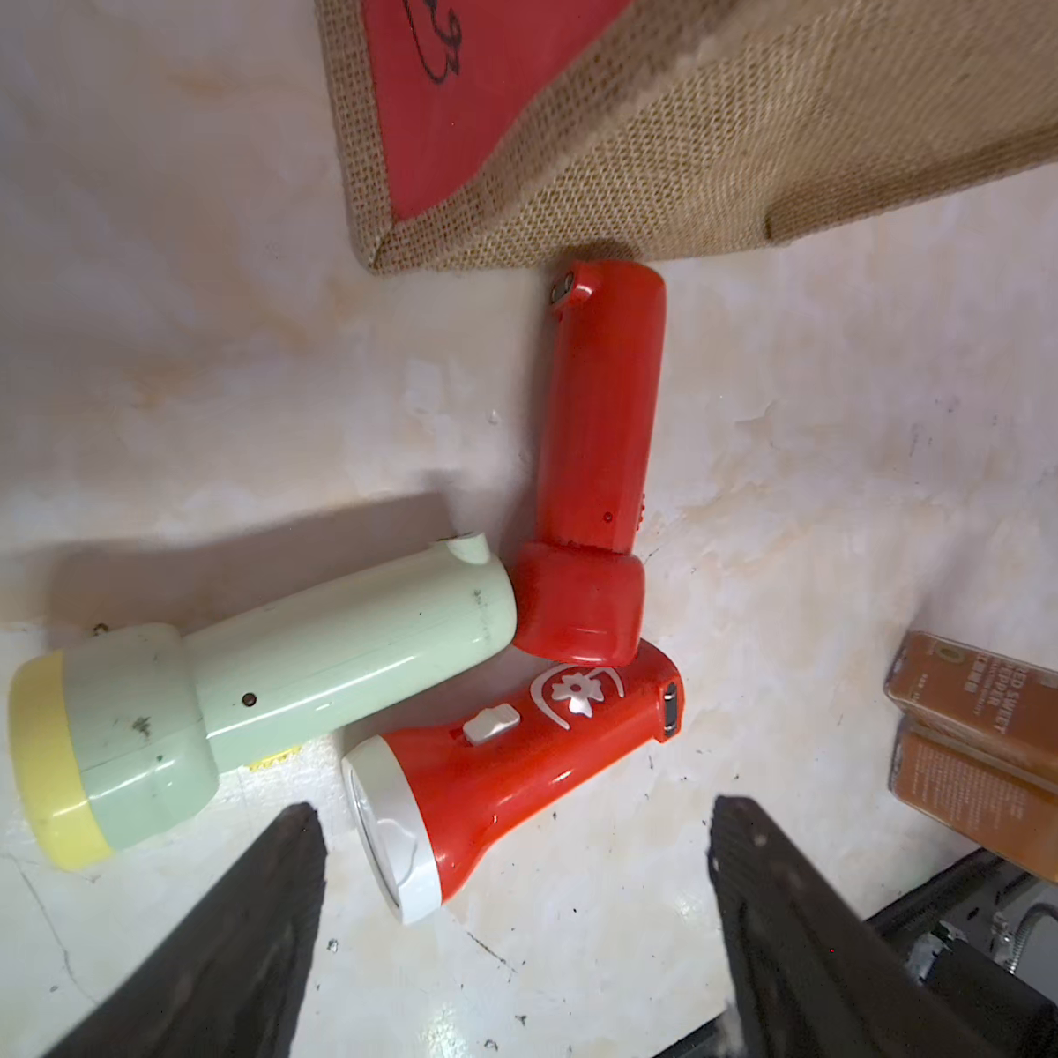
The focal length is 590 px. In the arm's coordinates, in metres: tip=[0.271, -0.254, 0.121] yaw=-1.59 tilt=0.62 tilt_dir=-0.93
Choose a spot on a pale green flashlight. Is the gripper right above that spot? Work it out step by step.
Pale green flashlight: at (316, 667)
Going straight down, the gripper lands at: (380, 688)
Offset right in the image ~ -0.016 m
Offset up in the image ~ 0.009 m
Image right, in the arm's axes = (cos(yaw), sin(yaw)) = (cos(-1.59), sin(-1.59)) = (-0.019, -1.000)
Image up, in the arm's axes = (-sin(yaw), cos(yaw)) = (1.000, -0.019)
Move = offset right * image right + offset up * image up = -0.016 * (-0.019, -1.000) + 0.009 * (1.000, -0.019) = (0.009, 0.016) m
New position = tip + move = (0.271, -0.254) + (0.009, 0.016) = (0.280, -0.238) m
Length of the move = sqrt(0.009**2 + 0.016**2) = 0.018 m
Lined up (within 0.02 m)? 0.018 < 0.02, so yes
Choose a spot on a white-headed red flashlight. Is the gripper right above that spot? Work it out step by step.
White-headed red flashlight: at (510, 769)
Going straight down, the gripper lands at: (380, 688)
Offset right in the image ~ 0.039 m
Offset up in the image ~ -0.031 m
Image right, in the arm's axes = (cos(yaw), sin(yaw)) = (cos(-1.59), sin(-1.59)) = (-0.019, -1.000)
Image up, in the arm's axes = (-sin(yaw), cos(yaw)) = (1.000, -0.019)
Move = offset right * image right + offset up * image up = 0.039 * (-0.019, -1.000) + (-0.031) * (1.000, -0.019) = (-0.032, -0.038) m
New position = tip + move = (0.271, -0.254) + (-0.032, -0.038) = (0.239, -0.292) m
Length of the move = sqrt((-0.032)**2 + (-0.038)**2) = 0.050 m
Lined up (within 0.02 m)? 0.050 >= 0.02, so no
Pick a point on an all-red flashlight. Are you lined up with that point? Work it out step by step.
All-red flashlight: at (600, 430)
Going straight down, the gripper lands at: (380, 688)
Offset right in the image ~ 0.074 m
Offset up in the image ~ 0.064 m
Image right, in the arm's axes = (cos(yaw), sin(yaw)) = (cos(-1.59), sin(-1.59)) = (-0.019, -1.000)
Image up, in the arm's axes = (-sin(yaw), cos(yaw)) = (1.000, -0.019)
Move = offset right * image right + offset up * image up = 0.074 * (-0.019, -1.000) + 0.064 * (1.000, -0.019) = (0.063, -0.075) m
New position = tip + move = (0.271, -0.254) + (0.063, -0.075) = (0.334, -0.329) m
Length of the move = sqrt(0.063**2 + (-0.075)**2) = 0.098 m
Lined up (within 0.02 m)? 0.098 >= 0.02, so no
